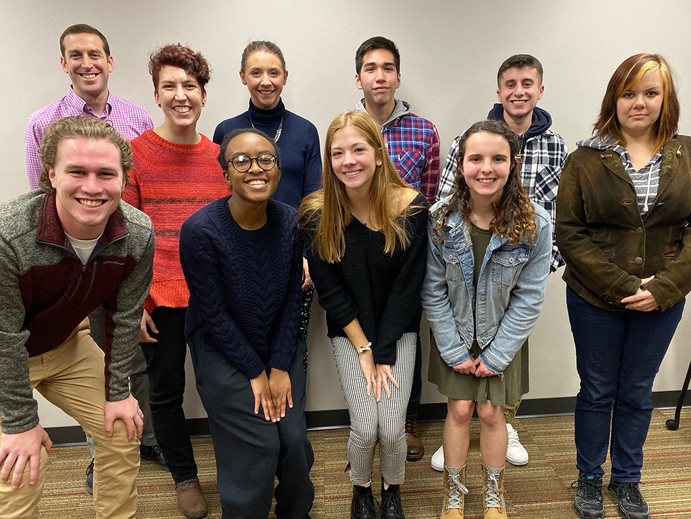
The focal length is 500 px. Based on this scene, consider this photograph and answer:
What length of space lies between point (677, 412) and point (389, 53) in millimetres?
2322

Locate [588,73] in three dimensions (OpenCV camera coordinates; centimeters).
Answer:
(126, -96, 261)

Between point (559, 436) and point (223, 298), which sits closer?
point (223, 298)

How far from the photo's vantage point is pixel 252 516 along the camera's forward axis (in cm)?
170

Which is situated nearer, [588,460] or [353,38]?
[588,460]

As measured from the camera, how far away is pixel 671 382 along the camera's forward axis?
2.87 metres

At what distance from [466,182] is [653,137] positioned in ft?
2.36

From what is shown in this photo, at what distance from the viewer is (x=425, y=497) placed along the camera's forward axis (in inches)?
83.6

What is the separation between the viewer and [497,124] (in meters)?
1.72

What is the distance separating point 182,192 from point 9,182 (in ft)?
3.95

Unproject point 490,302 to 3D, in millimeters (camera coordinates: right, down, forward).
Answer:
(515, 152, 1785)

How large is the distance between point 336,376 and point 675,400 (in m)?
1.95

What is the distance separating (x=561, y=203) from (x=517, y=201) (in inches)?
11.3

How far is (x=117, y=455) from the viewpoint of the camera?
1.62m

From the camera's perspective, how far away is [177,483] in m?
2.10

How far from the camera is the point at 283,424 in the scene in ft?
5.65

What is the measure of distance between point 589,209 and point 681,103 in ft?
4.45

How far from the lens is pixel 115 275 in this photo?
154 centimetres

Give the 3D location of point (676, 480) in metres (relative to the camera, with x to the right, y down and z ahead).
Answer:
(1.44, 0.96, 2.19)

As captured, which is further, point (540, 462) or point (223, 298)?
point (540, 462)

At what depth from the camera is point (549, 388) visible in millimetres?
2836

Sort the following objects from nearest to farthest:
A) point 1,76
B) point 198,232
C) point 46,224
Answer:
point 46,224
point 198,232
point 1,76

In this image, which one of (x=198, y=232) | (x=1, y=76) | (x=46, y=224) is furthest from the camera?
(x=1, y=76)
